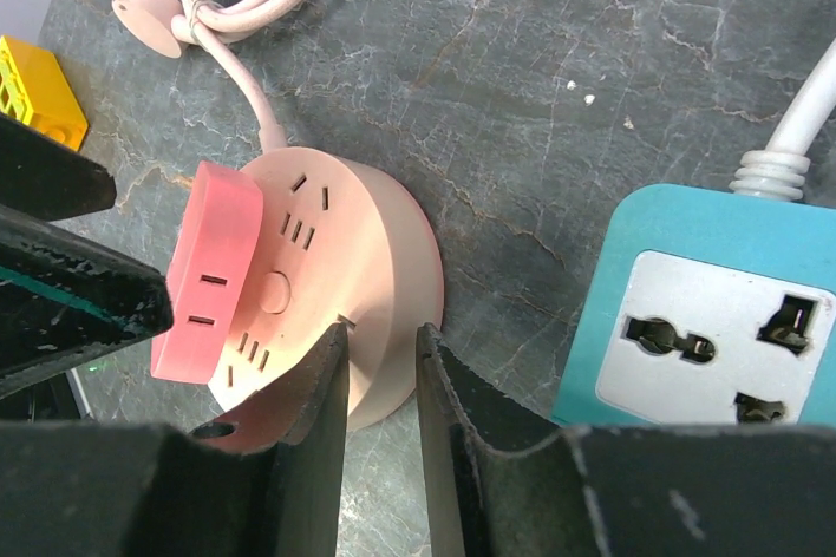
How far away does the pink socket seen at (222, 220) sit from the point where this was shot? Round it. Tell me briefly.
About 15 centimeters.
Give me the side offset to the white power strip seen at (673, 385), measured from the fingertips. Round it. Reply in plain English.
For the white power strip seen at (673, 385): 6 centimeters to the right.
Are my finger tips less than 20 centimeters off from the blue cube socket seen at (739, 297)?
Yes
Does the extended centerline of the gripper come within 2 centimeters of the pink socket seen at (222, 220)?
No
